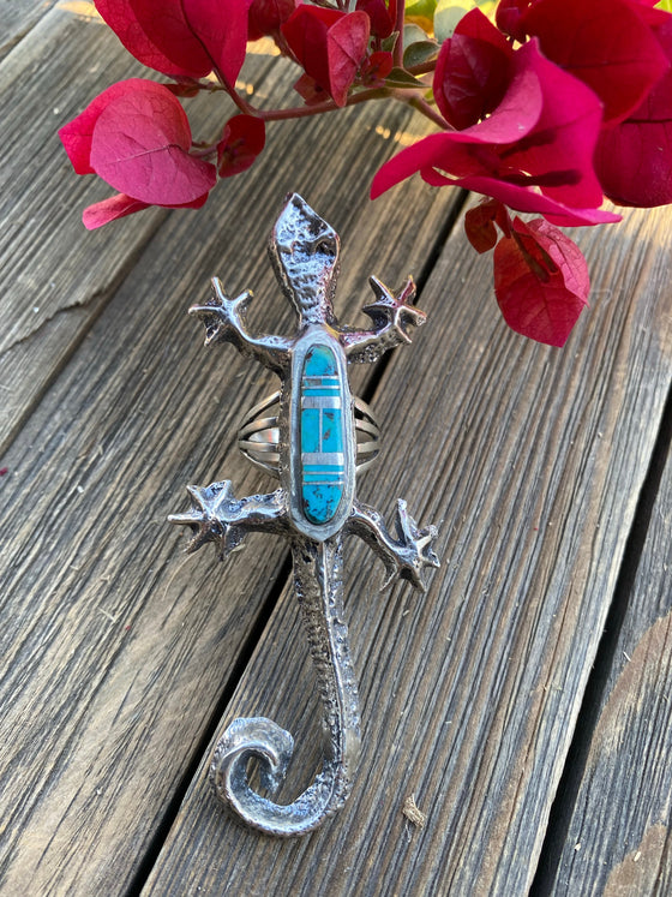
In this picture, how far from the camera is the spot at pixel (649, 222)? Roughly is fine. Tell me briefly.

About 27 centimetres from the camera.

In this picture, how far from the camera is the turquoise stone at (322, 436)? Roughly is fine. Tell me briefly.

About 21 centimetres from the camera.

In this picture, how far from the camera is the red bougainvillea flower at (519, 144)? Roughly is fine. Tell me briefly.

About 19 centimetres from the camera.

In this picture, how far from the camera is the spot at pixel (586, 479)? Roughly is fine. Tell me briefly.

About 24 centimetres from the camera.

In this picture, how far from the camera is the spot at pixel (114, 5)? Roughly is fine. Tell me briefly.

About 21 centimetres from the camera.

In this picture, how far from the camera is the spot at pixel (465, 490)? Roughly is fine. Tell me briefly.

About 24 centimetres from the camera.

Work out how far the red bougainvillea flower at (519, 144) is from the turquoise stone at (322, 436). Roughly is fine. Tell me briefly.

Straight line: 6 centimetres.

